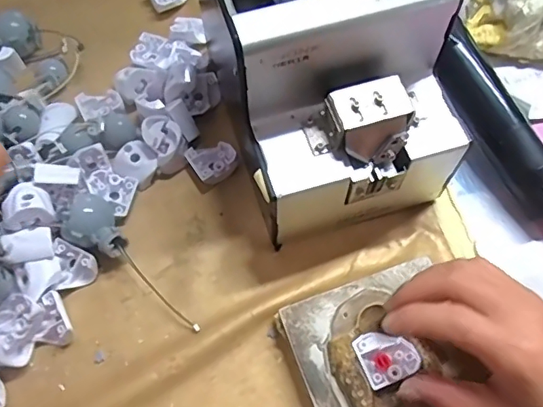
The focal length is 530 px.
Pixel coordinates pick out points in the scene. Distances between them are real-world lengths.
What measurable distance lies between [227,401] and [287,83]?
7.76 inches

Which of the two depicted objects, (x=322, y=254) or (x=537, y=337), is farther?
(x=322, y=254)

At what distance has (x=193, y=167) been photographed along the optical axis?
1.292 ft

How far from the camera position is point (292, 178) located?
1.015ft

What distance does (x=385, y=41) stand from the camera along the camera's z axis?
0.313 metres

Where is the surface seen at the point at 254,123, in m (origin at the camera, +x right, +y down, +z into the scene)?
(-0.010, -0.049, 0.324)

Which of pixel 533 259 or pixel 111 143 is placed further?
pixel 111 143

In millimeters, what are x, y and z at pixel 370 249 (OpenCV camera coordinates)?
(68, 32, 366)

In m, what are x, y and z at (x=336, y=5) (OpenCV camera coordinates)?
(0.035, -0.105, 0.283)

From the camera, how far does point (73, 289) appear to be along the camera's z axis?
360mm

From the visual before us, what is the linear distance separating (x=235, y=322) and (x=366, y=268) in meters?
0.095

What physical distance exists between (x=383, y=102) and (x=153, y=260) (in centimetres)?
18.8

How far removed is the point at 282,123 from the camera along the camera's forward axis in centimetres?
32.7

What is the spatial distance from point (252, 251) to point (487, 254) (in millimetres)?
164

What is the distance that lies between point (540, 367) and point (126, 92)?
0.341 m

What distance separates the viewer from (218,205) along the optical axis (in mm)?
390

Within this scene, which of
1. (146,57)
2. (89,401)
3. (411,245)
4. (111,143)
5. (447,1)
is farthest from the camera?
(146,57)

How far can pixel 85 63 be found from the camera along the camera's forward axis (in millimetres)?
475

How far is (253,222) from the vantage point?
380mm

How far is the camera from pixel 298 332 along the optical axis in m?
0.322

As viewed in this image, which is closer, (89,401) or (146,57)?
(89,401)

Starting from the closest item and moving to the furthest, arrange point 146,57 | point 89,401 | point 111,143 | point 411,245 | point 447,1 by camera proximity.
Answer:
1. point 447,1
2. point 89,401
3. point 411,245
4. point 111,143
5. point 146,57

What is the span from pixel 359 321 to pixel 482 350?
0.258 feet
